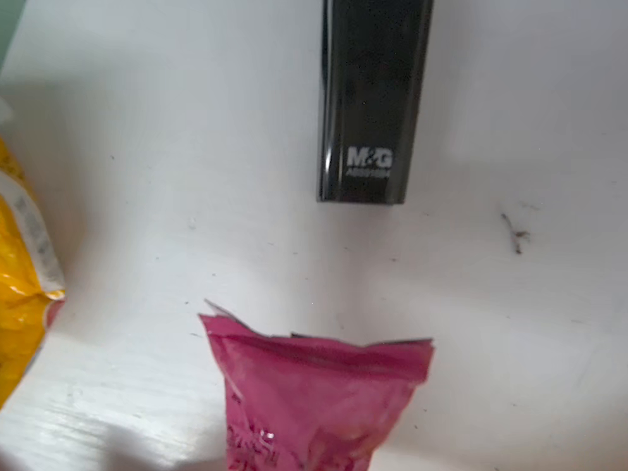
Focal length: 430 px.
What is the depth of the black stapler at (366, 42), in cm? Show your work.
True size ≈ 2.9 cm
Edge pixels: (321, 39), (427, 48)
Apparent size = √((427 − 321)² + (48 − 39)²) = 106 px
Depth = focal length × true size ÷ apparent size = 430 × 2.9 ÷ 106 = 11.8 cm
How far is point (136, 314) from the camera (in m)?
0.164
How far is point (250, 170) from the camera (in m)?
0.157
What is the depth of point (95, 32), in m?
0.153
